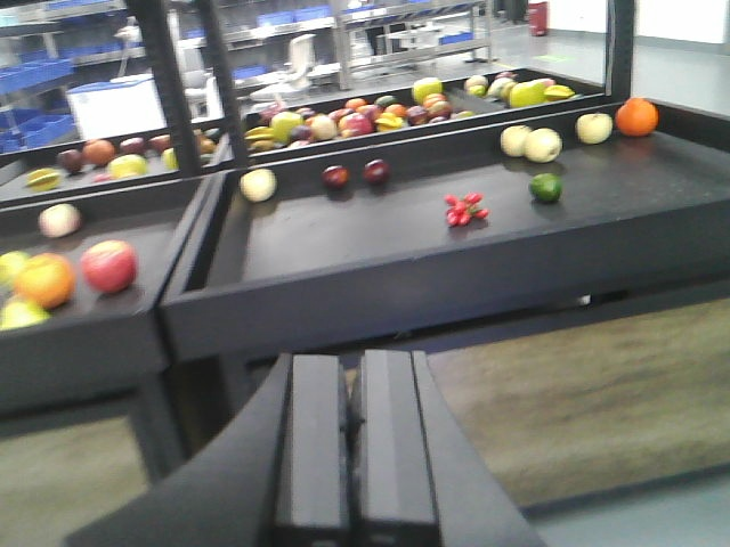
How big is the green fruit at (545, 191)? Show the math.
True size: about 5.6 cm
Edges: (545, 173), (545, 202)
Size in pixels = 202 - 173 = 29 px
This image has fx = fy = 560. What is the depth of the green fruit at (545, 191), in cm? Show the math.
Depth = focal length * true size / size in pixels = 560 * 5.6 / 29 = 108.1 cm
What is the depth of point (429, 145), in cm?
147.4
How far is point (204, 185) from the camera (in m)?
1.358
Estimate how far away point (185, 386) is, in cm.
99.4
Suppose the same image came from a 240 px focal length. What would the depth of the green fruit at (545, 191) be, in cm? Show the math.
Depth = focal length * true size / size in pixels = 240 * 5.6 / 29 = 46.3 cm
